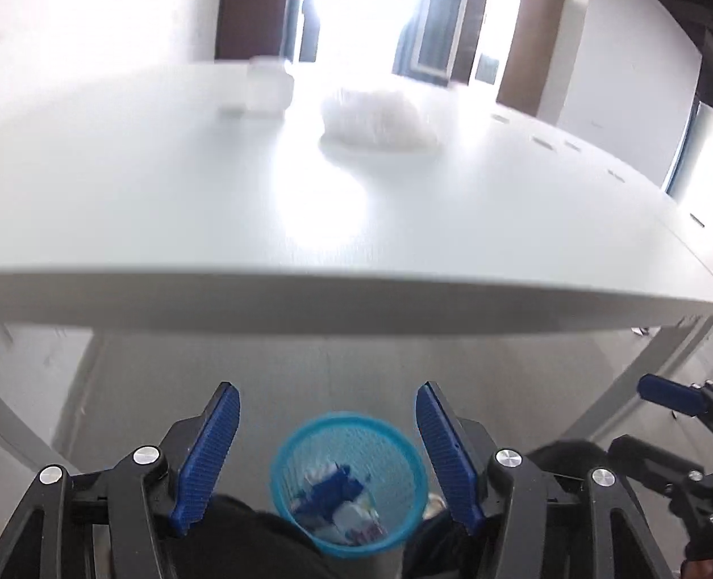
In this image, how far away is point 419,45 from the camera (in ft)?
9.268

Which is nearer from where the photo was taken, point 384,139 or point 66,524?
point 66,524

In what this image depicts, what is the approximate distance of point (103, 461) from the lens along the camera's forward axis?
60.2 cm

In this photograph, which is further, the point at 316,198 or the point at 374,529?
the point at 374,529

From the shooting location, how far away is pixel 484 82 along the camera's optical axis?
2324 millimetres

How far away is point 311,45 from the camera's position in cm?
289.2

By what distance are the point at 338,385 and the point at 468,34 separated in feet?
10.495

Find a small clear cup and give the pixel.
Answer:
(265, 93)

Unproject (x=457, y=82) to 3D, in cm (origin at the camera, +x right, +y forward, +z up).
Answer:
(97.9, 277.6, 194.1)

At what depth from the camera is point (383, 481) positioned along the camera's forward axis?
1.957 feet

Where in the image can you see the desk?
(106, 201)

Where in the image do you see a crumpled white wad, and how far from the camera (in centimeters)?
(379,118), 29.1 centimeters

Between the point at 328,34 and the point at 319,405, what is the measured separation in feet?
11.722

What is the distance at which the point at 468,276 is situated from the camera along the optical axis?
171 mm

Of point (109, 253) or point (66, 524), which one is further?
point (109, 253)

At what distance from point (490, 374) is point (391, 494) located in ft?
2.036

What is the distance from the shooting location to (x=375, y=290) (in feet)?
0.527

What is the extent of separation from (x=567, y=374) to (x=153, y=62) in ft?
6.718

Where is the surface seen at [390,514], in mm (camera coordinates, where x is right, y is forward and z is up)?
(69, 535, -404)

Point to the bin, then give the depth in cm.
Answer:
(350,484), 58.9 cm

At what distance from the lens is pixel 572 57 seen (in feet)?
5.769
